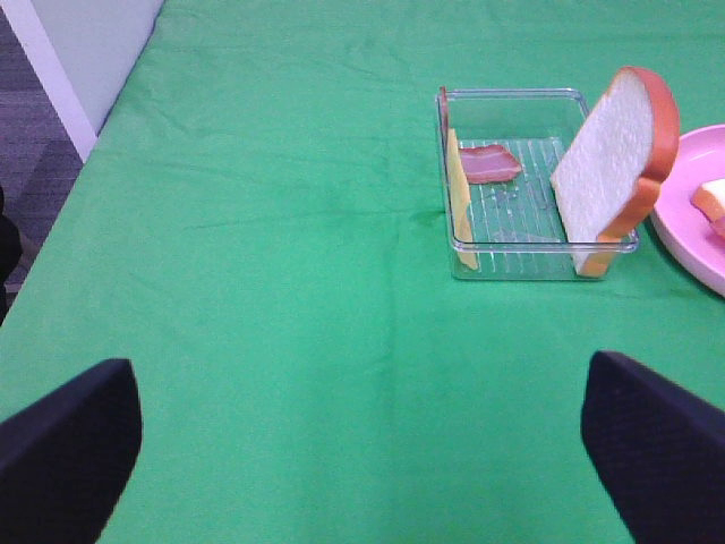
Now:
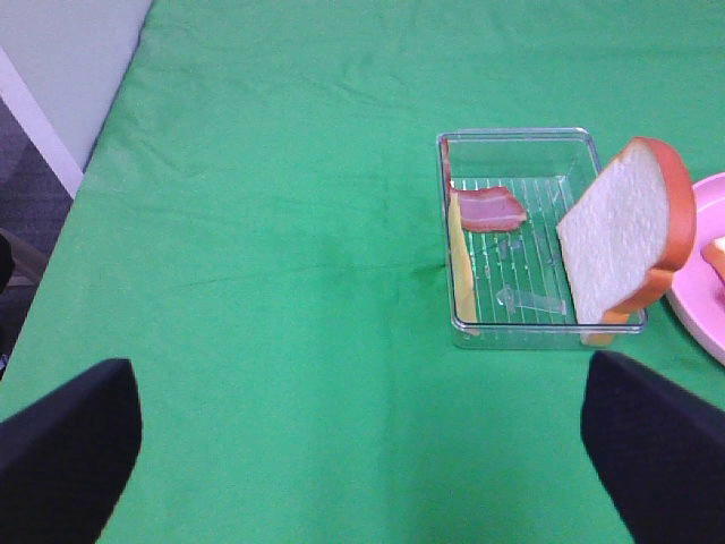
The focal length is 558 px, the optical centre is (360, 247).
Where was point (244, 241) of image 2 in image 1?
[250, 191]
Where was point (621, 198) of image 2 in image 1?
[609, 127]
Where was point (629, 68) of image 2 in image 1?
[617, 49]
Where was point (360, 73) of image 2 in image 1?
[363, 54]
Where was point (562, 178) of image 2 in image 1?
[555, 139]
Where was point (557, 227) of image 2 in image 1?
[551, 177]
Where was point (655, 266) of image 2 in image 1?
[642, 175]
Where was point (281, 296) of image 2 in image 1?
[285, 237]
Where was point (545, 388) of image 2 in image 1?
[541, 314]
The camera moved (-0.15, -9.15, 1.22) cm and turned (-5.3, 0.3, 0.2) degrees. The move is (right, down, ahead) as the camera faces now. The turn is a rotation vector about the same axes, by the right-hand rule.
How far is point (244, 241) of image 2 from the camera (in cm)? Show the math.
Same point in image 1: (250, 191)
Lens distortion: small
Corrected for the turn = (250, 191) rotated by (5.3, -0.3, -0.2) degrees = (245, 139)
Shift in y = 139 - 241 = -102 px
Pixels from centre = 139 - 247 = -108 px
Depth = (focal length * move down - pixels from centre * move ahead) / shift = (558 * (-9.15) - (-108) * 1.22) / (-102) = (-5105.7 - (-131.76)) / (-102) = -4973.94 / (-102) = 48.8 cm
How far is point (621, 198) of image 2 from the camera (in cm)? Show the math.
Same point in image 1: (609, 127)
Lens distortion: small
Corrected for the turn = (609, 127) rotated by (5.3, -0.3, -0.2) degrees = (611, 71)
Shift in y = 71 - 198 = -127 px
Pixels from centre = 71 - 247 = -176 px
Depth = (focal length * move down - pixels from centre * move ahead) / shift = (558 * (-9.15) - (-176) * 1.22) / (-127) = (-5105.7 - (-214.72)) / (-127) = -4890.98 / (-127) = 38.5 cm
